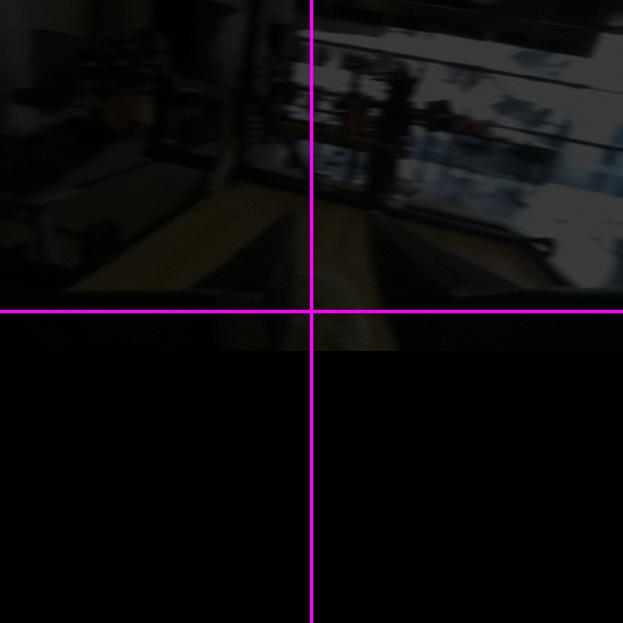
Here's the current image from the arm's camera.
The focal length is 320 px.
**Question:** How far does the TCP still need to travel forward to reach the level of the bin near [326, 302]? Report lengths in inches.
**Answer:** 7.5 inches

